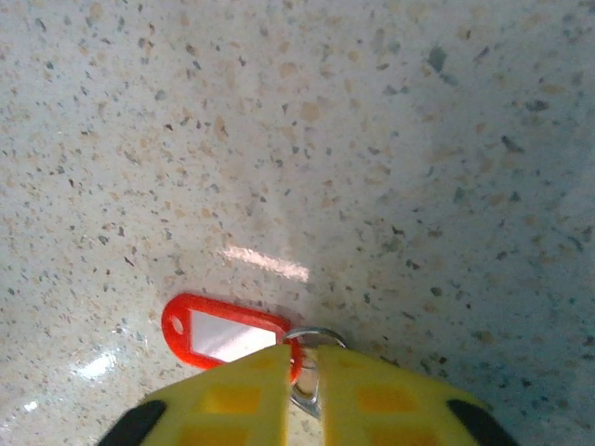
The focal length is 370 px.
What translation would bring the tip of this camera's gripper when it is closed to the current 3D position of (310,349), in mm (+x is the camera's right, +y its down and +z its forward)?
(2, -2, 4)

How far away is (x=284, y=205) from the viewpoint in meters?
0.089

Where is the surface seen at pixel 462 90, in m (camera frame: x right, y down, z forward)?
(0.030, -0.025, 0.067)

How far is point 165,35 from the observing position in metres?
0.089

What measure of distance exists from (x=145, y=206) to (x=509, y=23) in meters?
0.098

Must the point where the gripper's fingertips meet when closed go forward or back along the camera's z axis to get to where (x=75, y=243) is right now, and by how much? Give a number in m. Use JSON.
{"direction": "forward", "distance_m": 0.033}

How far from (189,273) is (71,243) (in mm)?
52

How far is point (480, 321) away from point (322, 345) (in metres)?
0.037

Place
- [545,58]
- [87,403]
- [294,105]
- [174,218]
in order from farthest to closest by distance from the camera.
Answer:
[87,403], [174,218], [294,105], [545,58]

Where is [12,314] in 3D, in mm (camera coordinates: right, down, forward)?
(-126, 39, 159)

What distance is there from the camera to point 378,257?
83 mm

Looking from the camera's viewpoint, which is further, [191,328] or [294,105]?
[191,328]

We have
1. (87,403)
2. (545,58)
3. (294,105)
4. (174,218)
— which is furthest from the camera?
(87,403)

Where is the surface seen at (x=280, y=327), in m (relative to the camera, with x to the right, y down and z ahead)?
(-0.005, 0.027, 0.098)

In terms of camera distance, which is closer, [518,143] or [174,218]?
[518,143]

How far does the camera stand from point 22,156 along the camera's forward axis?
0.410 feet

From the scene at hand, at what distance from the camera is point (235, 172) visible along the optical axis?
9.2 centimetres

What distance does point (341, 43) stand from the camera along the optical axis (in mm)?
73

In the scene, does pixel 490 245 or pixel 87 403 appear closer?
pixel 490 245

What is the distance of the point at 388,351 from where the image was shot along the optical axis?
8.9 cm

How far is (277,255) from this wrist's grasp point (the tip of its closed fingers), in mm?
28

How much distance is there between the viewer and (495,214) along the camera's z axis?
0.231ft

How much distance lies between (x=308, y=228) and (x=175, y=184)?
4.0 cm

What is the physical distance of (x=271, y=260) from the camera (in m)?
0.095

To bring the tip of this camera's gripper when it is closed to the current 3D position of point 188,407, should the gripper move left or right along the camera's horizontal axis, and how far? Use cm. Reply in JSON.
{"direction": "left", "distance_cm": 2.0}

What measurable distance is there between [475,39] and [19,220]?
0.520ft

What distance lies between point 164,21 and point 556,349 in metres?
0.114
